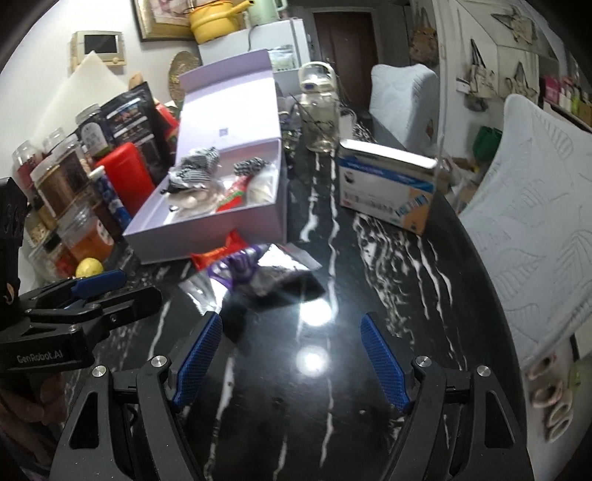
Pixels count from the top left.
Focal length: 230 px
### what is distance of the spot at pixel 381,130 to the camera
52.4 cm

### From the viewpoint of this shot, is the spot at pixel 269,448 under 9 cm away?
No

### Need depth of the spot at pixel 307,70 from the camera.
43.6 cm

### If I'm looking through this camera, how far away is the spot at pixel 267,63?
38.6 cm

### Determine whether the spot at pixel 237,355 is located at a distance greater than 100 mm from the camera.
Yes

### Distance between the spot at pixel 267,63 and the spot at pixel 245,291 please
50.0 cm

